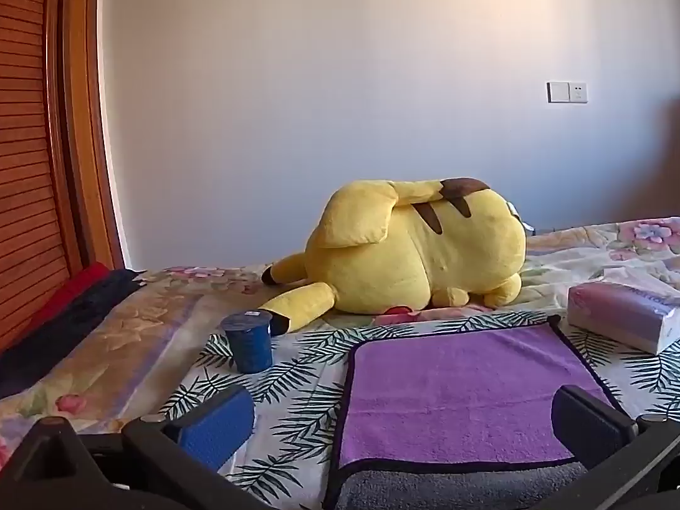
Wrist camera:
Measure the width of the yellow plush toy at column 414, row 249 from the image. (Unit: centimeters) 21.5 cm
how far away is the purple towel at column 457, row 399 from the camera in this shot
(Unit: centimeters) 47.8 cm
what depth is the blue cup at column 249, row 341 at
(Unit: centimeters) 55.0 cm
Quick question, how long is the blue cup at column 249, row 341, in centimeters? 8.0 cm
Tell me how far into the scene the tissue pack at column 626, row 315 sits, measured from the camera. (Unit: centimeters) 55.3 cm
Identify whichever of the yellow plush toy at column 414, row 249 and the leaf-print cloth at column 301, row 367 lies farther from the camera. The yellow plush toy
